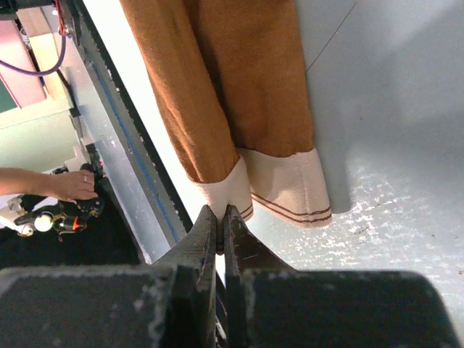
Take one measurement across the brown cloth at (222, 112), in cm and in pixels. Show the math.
Actual span: about 6.4 cm
Edge pixels: (163, 123), (308, 98)
Apparent span = sqrt((308 - 163)^2 + (123 - 98)^2) = 147 px
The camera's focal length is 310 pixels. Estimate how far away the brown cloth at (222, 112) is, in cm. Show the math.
Depth = focal length * actual span / apparent span = 310 * 6.4 / 147 = 13.5 cm
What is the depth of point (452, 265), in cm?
10.4
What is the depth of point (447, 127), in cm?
8.9
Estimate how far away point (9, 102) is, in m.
0.921
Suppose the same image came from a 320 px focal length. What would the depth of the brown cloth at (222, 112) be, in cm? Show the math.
Depth = focal length * actual span / apparent span = 320 * 6.4 / 147 = 13.9 cm
